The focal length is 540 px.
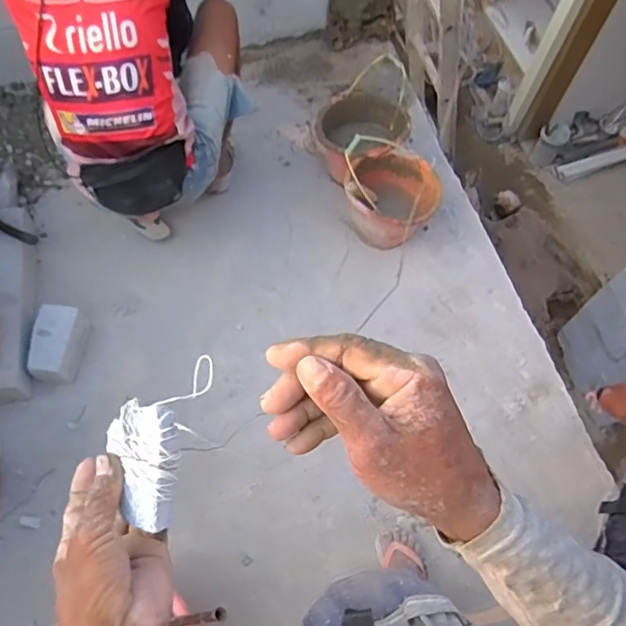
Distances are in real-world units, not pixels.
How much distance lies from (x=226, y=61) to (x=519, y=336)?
3.944 ft

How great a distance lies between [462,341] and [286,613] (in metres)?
0.979

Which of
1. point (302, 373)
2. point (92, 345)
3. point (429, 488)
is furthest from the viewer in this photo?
point (92, 345)

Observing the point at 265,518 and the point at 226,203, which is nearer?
the point at 265,518

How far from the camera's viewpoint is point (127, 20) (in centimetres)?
131.4

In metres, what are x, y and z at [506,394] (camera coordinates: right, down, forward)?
(0.589, 0.259, 1.638)

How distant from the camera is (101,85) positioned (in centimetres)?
134.1

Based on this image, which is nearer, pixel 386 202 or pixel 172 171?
pixel 172 171

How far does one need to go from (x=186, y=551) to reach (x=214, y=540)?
76 millimetres

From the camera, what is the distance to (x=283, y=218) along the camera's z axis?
1944 millimetres

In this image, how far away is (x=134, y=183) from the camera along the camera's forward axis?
1.428m

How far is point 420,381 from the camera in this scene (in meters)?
0.280

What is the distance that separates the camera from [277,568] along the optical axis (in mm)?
1313

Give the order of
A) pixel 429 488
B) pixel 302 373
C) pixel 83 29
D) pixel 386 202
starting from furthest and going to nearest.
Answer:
pixel 386 202
pixel 83 29
pixel 302 373
pixel 429 488

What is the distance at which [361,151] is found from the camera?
5.878 ft

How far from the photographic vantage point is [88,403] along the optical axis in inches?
60.56

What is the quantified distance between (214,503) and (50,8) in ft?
3.979

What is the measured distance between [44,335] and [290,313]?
72.4 cm

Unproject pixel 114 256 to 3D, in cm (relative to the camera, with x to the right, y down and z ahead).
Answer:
(-64.3, -17.2, 175.8)

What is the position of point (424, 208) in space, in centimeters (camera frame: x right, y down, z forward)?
(34.6, -31.1, 177.3)

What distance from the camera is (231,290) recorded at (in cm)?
173.8

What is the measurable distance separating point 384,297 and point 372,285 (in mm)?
60

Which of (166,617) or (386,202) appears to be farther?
(386,202)
